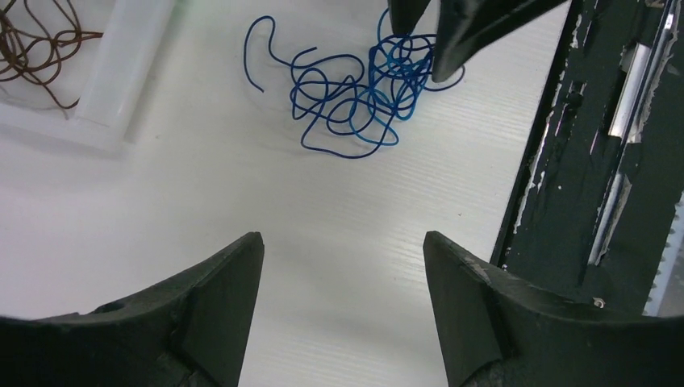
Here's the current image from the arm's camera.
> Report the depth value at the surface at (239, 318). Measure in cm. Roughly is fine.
Roughly 11 centimeters
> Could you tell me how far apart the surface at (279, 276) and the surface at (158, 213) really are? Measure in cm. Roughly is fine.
Roughly 10 centimeters
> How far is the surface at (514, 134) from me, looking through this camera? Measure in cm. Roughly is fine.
Roughly 26 centimeters
